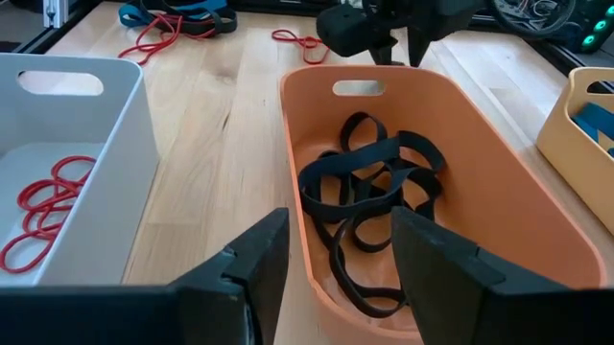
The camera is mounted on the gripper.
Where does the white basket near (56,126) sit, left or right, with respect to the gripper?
Left.
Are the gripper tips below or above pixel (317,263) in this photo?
Above.
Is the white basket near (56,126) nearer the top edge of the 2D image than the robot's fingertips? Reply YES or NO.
YES.
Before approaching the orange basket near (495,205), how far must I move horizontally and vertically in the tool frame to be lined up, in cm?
Right by 11.8cm, then down by 4.0cm.
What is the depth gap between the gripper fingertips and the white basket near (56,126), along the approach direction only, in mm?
159mm.
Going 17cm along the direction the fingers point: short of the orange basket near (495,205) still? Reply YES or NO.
NO.
